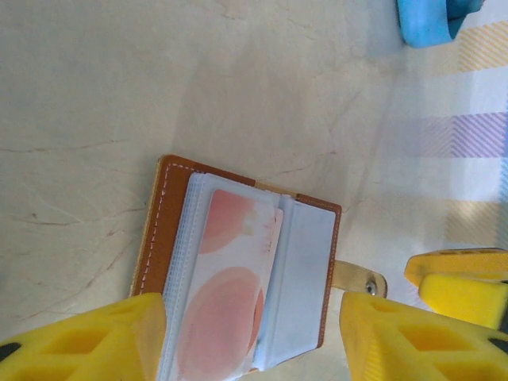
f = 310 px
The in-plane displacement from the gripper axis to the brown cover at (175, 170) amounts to 2.9 cm to the left and 2.7 cm up.
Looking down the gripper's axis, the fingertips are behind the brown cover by 4.4 cm.
